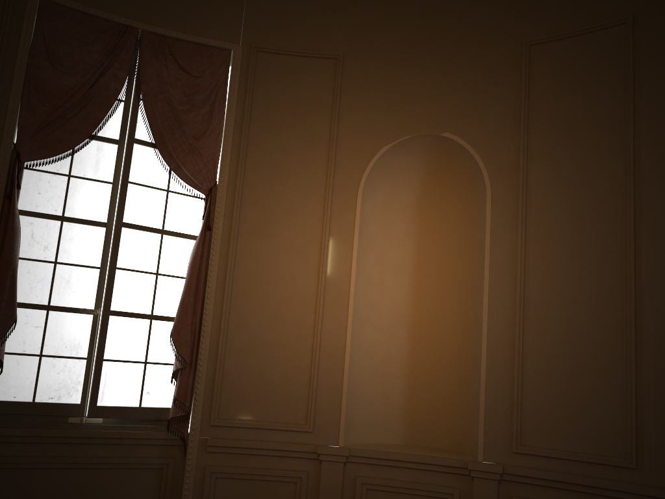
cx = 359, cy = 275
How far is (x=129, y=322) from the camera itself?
13.1 feet

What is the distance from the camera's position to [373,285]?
4.36 metres

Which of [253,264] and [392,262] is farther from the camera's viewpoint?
[392,262]

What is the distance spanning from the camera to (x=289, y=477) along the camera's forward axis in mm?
3893

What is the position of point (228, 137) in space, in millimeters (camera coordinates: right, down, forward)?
(-962, -1019, 4235)

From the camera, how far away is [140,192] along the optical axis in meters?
4.13

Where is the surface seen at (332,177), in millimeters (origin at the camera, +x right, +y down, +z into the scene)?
(-198, -722, 4227)

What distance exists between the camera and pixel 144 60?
13.6 ft

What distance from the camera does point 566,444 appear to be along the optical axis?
3.49m

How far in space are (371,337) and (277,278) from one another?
0.83m

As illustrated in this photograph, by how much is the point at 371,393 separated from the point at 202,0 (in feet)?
10.5

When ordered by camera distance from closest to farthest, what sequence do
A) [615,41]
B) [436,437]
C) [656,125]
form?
1. [656,125]
2. [615,41]
3. [436,437]

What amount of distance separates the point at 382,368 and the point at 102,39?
3.09m

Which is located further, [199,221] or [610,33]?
[199,221]

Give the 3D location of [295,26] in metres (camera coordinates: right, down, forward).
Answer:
(-0.49, -1.93, 4.44)

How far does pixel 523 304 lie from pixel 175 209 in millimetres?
2568

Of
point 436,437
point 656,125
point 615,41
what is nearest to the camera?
point 656,125

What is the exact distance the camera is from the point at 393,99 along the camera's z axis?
431cm

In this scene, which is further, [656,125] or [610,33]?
[610,33]

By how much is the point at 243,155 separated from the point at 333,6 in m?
1.40

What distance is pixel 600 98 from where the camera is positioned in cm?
374

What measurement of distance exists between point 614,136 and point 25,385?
4135 millimetres

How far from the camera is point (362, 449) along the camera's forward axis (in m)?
3.86
